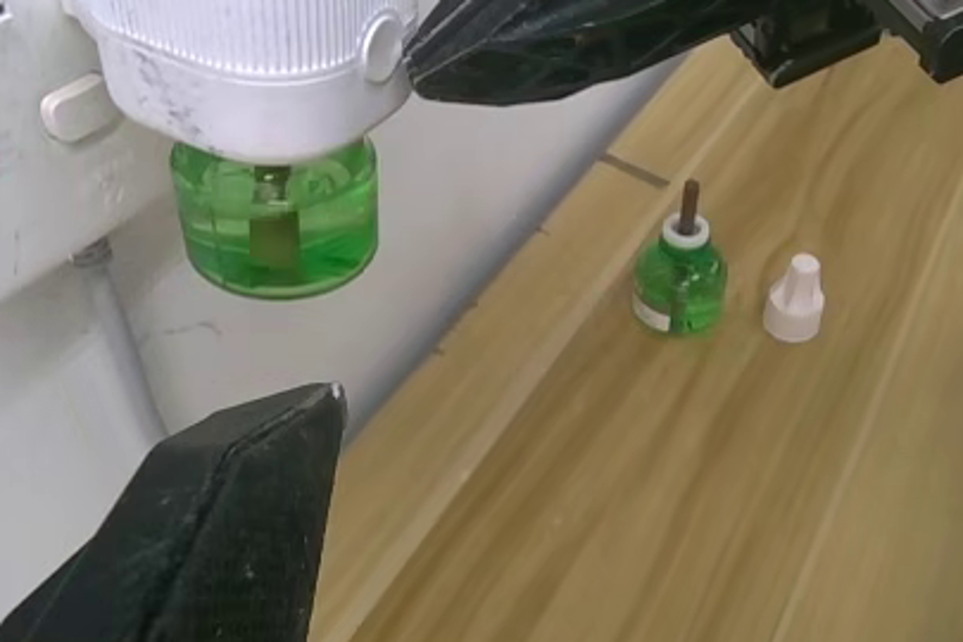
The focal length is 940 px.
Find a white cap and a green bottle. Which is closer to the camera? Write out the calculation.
White cap: pixel (795, 303), depth ≈ 44.8 cm
Green bottle: pixel (272, 231), depth ≈ 18.7 cm
Depths: 18.7 < 44.8
Answer: green bottle
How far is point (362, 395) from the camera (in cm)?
42.8
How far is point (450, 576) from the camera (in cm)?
37.2
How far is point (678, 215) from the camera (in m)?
0.437
